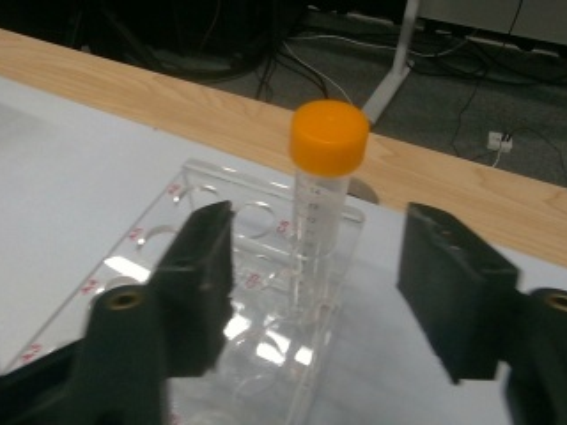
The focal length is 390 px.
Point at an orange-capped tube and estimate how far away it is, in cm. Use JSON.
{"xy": [330, 124], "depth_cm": 9.9}
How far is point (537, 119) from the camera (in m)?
1.372
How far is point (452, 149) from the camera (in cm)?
126.4
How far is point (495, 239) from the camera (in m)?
0.252
